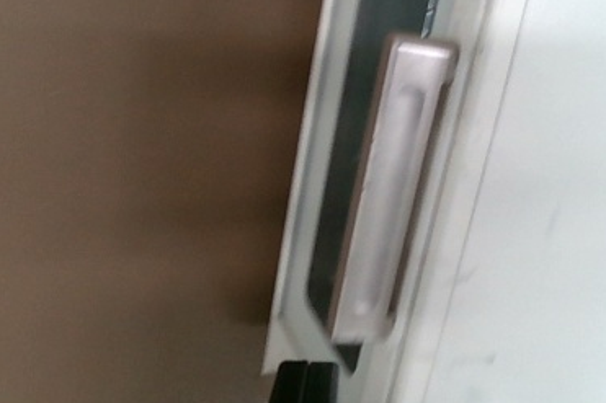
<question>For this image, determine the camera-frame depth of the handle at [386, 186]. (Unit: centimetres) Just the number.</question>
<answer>25.3</answer>
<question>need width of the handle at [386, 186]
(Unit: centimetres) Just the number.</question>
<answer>2.6</answer>
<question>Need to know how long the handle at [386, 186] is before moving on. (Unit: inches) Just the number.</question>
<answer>5.3</answer>
